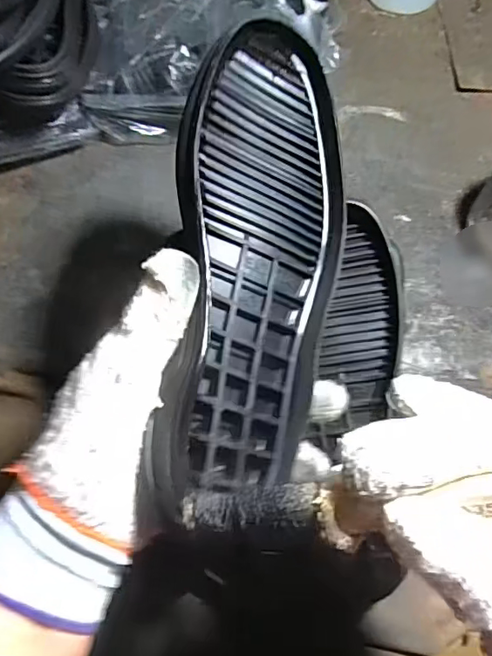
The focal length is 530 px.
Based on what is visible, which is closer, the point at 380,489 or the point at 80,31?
the point at 380,489

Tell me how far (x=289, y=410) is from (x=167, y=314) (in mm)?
86

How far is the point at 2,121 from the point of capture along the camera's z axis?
49.2cm

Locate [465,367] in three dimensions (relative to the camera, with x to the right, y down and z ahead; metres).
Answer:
(0.187, 0.034, 0.449)

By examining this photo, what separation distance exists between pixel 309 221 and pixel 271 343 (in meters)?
0.077

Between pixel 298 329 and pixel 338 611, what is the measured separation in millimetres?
247

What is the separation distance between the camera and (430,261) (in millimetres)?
509

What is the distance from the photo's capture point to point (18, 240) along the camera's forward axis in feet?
1.693

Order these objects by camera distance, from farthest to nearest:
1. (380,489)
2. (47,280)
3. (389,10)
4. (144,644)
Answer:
(389,10) > (47,280) > (144,644) > (380,489)

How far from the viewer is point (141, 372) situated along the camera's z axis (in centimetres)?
23.3

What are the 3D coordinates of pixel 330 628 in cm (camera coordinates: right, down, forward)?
(6.4, 22.8, 39.9)

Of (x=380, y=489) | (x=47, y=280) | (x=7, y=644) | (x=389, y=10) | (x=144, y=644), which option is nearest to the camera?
(x=380, y=489)

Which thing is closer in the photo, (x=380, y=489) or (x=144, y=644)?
(x=380, y=489)

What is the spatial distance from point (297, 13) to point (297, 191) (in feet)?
1.313

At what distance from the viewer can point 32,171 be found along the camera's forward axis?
0.555m

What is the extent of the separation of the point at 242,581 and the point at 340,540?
249mm

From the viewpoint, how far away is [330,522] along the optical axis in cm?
20.2

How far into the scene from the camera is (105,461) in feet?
0.735

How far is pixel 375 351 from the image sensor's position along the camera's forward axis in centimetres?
38.1

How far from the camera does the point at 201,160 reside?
0.277 m

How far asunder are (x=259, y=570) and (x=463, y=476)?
28.1 centimetres

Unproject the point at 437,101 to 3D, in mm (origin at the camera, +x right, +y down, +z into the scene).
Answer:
(218, -257, 598)

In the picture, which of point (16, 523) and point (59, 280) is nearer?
point (16, 523)
